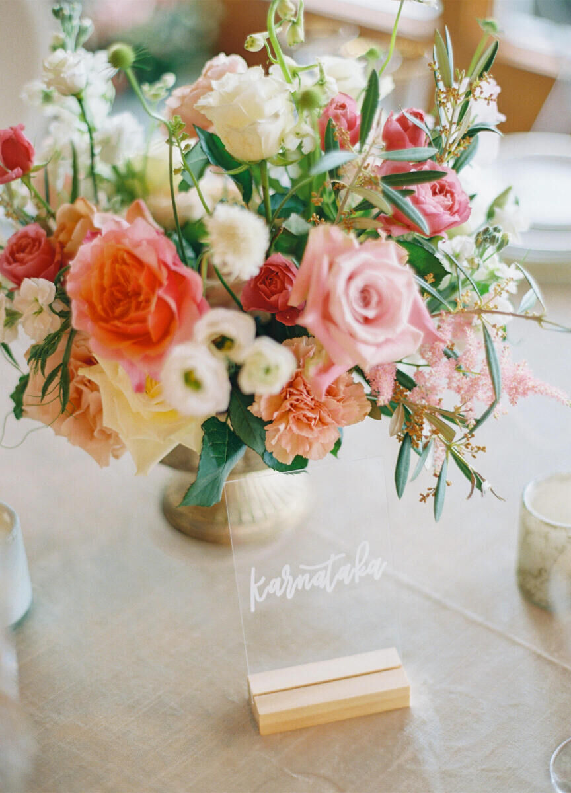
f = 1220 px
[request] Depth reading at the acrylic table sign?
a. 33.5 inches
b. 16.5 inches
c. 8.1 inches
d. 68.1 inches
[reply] a. 33.5 inches
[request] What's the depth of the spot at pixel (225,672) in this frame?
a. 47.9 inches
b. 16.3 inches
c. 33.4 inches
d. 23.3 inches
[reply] c. 33.4 inches
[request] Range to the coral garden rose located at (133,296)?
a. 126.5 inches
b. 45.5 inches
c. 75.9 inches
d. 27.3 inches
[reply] d. 27.3 inches
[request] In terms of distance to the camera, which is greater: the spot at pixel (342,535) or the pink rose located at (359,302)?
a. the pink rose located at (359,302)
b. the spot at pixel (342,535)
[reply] b. the spot at pixel (342,535)
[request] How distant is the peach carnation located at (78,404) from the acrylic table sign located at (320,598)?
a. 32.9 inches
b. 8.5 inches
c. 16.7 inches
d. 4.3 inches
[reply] b. 8.5 inches
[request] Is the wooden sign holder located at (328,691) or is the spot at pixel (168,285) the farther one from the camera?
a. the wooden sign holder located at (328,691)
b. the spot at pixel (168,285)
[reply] a. the wooden sign holder located at (328,691)
